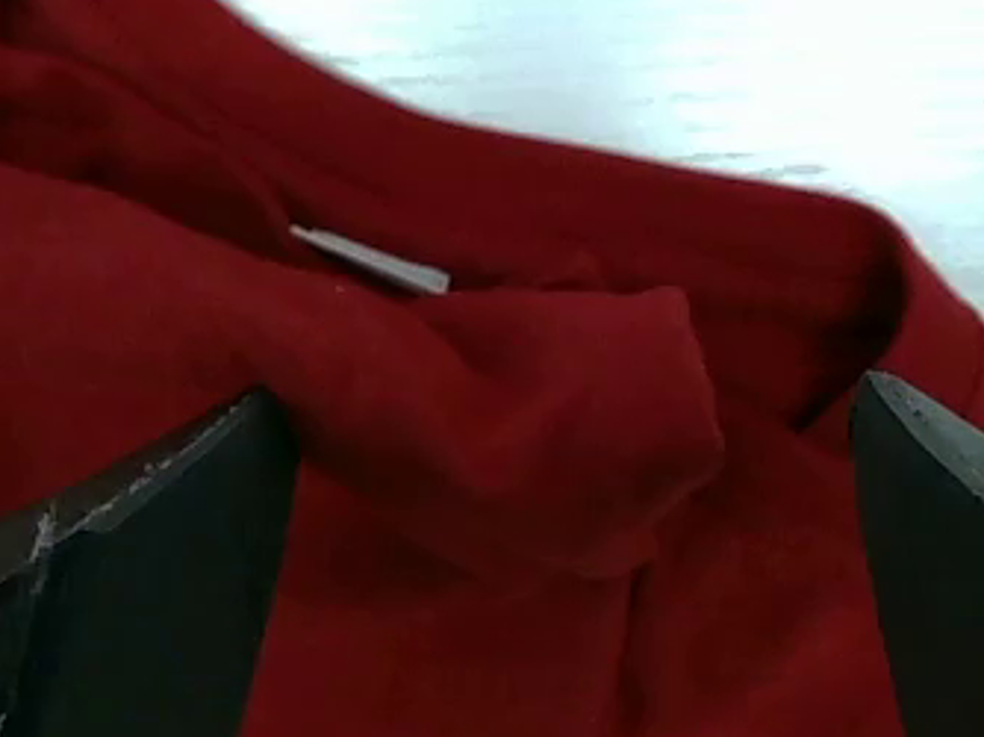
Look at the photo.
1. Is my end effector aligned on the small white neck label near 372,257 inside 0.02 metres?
No
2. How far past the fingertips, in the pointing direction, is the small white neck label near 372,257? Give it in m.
Something like 0.044 metres.
